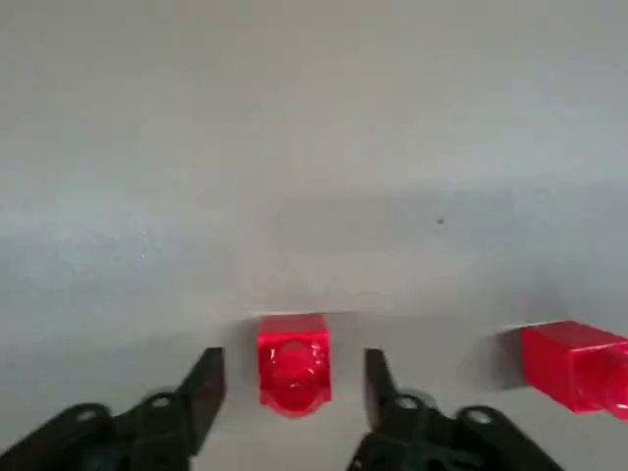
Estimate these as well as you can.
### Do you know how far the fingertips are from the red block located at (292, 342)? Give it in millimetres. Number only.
13

